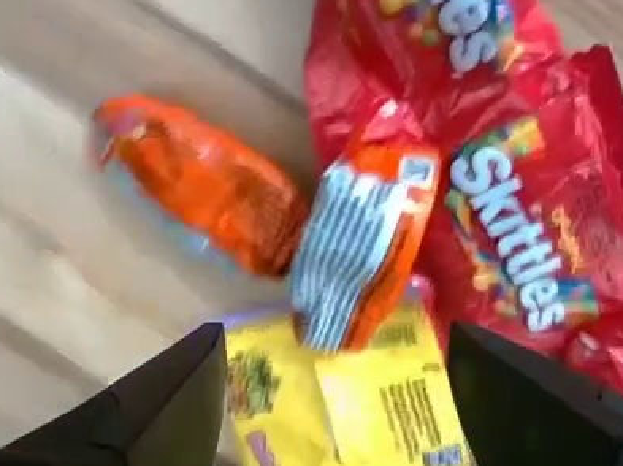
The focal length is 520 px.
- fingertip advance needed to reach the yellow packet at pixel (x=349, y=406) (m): 0.045
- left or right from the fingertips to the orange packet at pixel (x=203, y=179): left
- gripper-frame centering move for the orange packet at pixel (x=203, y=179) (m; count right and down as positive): (-0.036, -0.025)
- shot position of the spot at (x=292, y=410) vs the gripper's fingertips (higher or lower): lower
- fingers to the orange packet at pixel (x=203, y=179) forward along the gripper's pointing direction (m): 0.048
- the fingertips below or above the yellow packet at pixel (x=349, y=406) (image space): above
